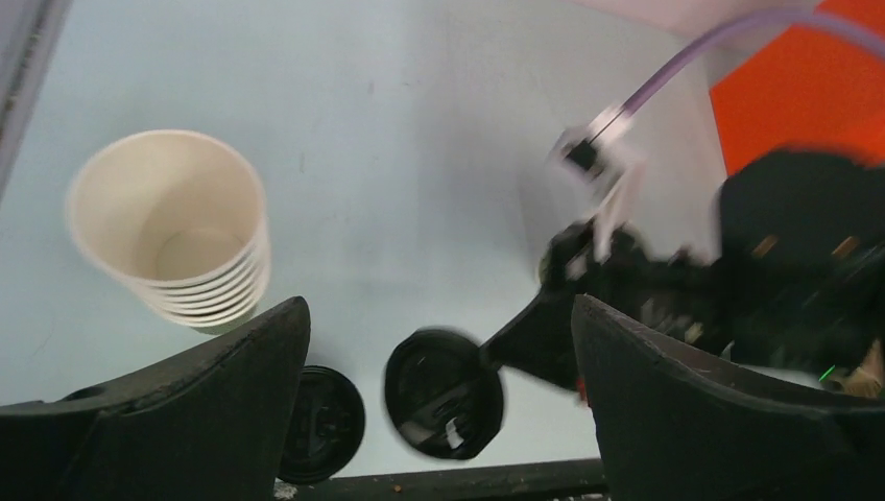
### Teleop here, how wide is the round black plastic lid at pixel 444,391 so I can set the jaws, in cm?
Approx. 8.4 centimetres.

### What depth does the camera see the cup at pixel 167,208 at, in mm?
Approx. 290 millimetres.

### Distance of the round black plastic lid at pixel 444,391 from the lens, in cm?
Approx. 31.8 centimetres.

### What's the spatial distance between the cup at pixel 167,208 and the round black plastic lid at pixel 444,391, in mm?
Approx. 223 millimetres.

